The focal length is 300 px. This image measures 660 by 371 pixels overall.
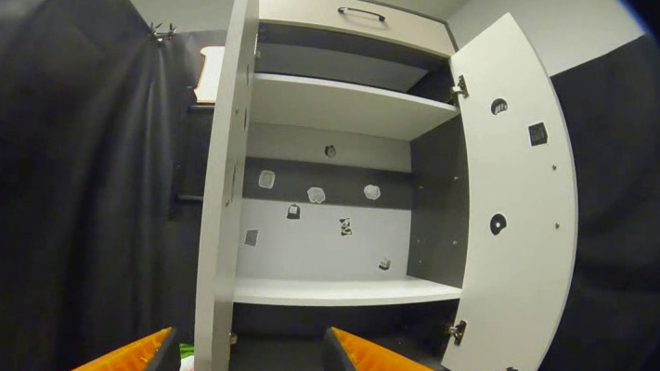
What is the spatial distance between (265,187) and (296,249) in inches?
7.56

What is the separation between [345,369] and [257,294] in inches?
14.29

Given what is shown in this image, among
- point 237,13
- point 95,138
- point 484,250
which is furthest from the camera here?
point 95,138

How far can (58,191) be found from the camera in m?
0.467

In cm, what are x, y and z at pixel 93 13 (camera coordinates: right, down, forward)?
(-59.4, -57.4, 48.5)

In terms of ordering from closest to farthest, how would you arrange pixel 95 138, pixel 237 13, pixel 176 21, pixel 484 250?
1. pixel 237 13
2. pixel 484 250
3. pixel 95 138
4. pixel 176 21

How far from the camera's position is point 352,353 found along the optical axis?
0.388ft

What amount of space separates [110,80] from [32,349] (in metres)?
0.871

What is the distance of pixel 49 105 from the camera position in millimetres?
403

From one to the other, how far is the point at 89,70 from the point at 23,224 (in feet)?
1.631

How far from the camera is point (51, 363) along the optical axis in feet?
1.058

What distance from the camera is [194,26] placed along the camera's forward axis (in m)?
1.127

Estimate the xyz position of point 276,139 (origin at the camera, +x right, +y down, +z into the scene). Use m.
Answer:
(-0.133, -0.133, 0.736)

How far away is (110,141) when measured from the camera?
0.727 metres

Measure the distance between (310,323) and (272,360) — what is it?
0.195m

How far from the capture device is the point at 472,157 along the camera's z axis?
0.570 meters

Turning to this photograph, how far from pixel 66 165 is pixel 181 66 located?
0.701 metres

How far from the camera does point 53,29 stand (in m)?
0.345

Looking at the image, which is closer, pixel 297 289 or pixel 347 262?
pixel 297 289

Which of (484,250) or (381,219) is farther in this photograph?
(381,219)

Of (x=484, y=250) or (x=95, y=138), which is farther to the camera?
(x=95, y=138)

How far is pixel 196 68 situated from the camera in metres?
0.998

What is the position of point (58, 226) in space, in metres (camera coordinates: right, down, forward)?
(-0.610, 0.102, 0.458)
